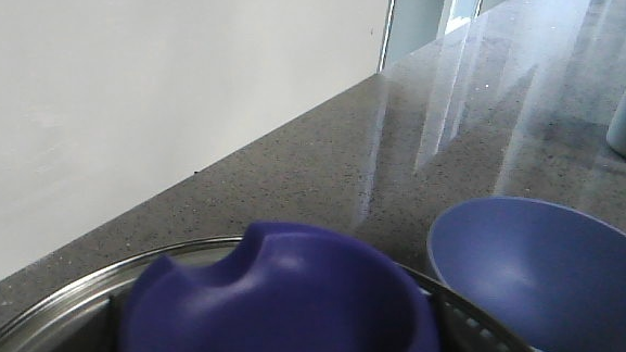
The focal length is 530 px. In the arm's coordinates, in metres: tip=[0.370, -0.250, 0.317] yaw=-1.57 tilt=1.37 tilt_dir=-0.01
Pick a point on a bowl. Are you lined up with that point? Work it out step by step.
Bowl: pixel (293, 347)
Where the gripper would land if lowered vertically: (278, 328)
Offset right in the image ≈ 0.003 m
Offset up in the image ≈ -0.005 m
Image right, in the arm's axes = (cos(yaw), sin(yaw)) = (cos(-1.57), sin(-1.57)) = (0.001, -1.000)
Image up, in the arm's axes = (-sin(yaw), cos(yaw)) = (1.000, 0.001)
Move = offset right × image right + offset up × image up = 0.003 × (0.001, -1.000) + (-0.005) × (1.000, 0.001) = (-0.005, -0.003) m
Target = tip + move = (0.370, -0.250) + (-0.005, -0.003) = (0.365, -0.253) m
Length of the move = √((-0.005)² + (-0.003)²) = 0.006 m
Lined up (within 0.02 m)? 0.006 < 0.02, so yes
